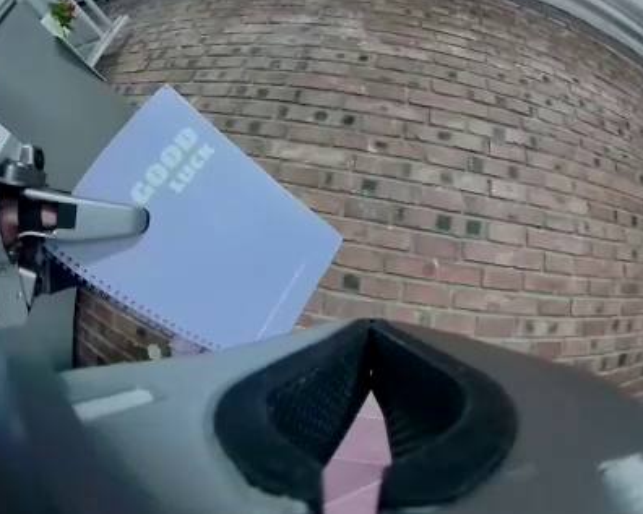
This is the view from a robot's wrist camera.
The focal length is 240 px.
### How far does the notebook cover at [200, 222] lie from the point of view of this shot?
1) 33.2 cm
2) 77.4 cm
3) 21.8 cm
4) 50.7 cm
3

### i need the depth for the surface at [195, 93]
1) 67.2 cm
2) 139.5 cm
1

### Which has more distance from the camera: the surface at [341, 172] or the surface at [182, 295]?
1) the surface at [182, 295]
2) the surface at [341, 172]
2

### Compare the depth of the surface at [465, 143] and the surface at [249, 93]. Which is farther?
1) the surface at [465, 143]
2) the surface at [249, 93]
2

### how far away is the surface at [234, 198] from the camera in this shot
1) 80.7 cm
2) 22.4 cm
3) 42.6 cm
2

